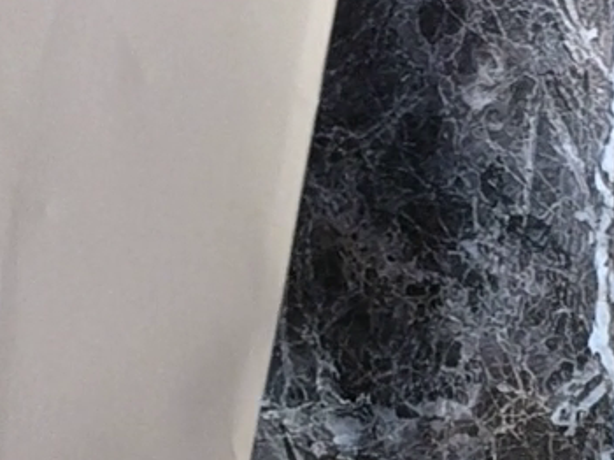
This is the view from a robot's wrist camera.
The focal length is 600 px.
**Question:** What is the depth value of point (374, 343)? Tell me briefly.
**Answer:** Approximately 17.6 cm.

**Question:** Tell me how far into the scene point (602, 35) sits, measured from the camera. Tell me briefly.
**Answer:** Point (602, 35) sits about 17.5 cm away.

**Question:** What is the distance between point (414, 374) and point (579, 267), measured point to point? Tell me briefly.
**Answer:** roughly 6.1 cm

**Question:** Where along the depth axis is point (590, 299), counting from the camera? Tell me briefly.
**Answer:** It's roughly 17.1 cm from the lens.

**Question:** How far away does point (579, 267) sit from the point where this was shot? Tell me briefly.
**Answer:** About 17.2 cm.

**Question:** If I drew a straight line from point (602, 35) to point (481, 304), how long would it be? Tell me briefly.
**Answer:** About 9.8 cm apart.

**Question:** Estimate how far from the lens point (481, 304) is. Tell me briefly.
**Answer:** That's 17.4 cm.

